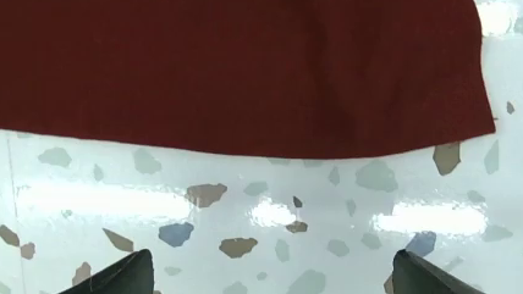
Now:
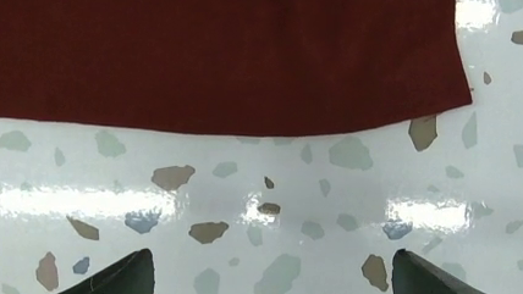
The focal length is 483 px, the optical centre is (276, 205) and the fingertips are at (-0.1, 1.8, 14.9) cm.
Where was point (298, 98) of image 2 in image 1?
[328, 123]
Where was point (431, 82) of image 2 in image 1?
[456, 111]
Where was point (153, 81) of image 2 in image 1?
[189, 103]
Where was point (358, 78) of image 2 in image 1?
[386, 106]
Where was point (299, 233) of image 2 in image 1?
[325, 250]
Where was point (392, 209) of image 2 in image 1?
[415, 230]
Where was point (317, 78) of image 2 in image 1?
[346, 105]
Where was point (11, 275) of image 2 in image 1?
[48, 282]
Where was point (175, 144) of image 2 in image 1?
[208, 164]
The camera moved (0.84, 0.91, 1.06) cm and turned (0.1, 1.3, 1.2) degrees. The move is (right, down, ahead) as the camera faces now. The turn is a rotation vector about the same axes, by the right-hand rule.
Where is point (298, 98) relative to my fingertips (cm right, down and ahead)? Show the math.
Same point in image 1: (328, 123)
Lens distortion: small
With the camera's turn undone = (328, 123) rotated by (-0.1, -1.3, -1.2) degrees = (315, 123)
Shift in y = 123 − 98 = 25 px
Pixels from centre = 123 − 205 = -82 px
Depth = (focal length × move down − pixels from centre × move ahead) / shift = (483 × 0.91 − (-82) × 1.06) / 25 = (439.53 − (-86.92)) / 25 = 526.45 / 25 = 21.1 cm
Right of the camera = (x − centre x) × depth / focal length = (298 − 276) × 21.1 / 483 = 1.0 cm
Down from the camera = (y − centre y) × depth / focal length = (98 − 205) × 21.1 / 483 = -4.7 cm
From the fingertips = (right, down, depth) − fingertips = (1.0, -4.7, 21.1) − (-0.1, 1.8, 14.9) = (1.1, -6.5, 6.2) cm
If I closed now, would that point be between the fingertips? no
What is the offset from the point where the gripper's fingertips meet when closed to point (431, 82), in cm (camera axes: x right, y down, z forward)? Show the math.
Same point in image 1: (456, 111)
Lens distortion: small
With the camera's turn undone = (456, 111) rotated by (-0.1, -1.3, -1.2) degrees = (442, 109)
Shift in y = 109 − 82 = 27 px
Pixels from centre = 109 − 205 = -96 px
Depth = (focal length × move down − pixels from centre × move ahead) / shift = (483 × 0.91 − (-96) × 1.06) / 27 = (439.53 − (-101.76)) / 27 = 541.29 / 27 = 20.0 cm
Right of the camera = (x − centre x) × depth / focal length = (431 − 276) × 20.0 / 483 = 6.4 cm
Down from the camera = (y − centre y) × depth / focal length = (82 − 205) × 20.0 / 483 = -5.1 cm
From the fingertips = (right, down, depth) − fingertips = (6.4, -5.1, 20.0) − (-0.1, 1.8, 14.9) = (6.5, -6.9, 5.1) cm
If I closed now, would that point be between the fingertips? no
